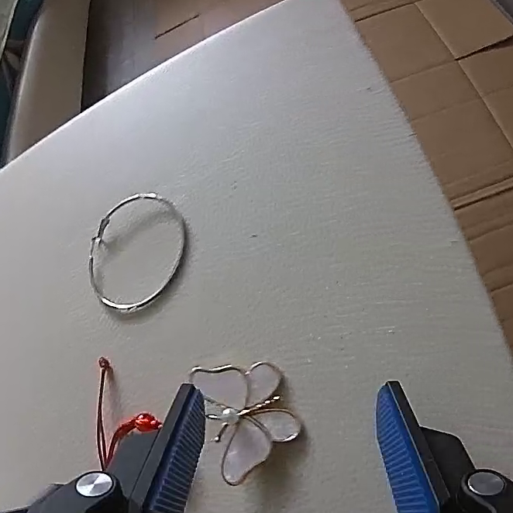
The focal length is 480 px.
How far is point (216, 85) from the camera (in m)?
0.214
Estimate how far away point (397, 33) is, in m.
0.759
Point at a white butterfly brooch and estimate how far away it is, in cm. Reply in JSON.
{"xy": [241, 399], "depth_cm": 15.7}
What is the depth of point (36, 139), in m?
0.664
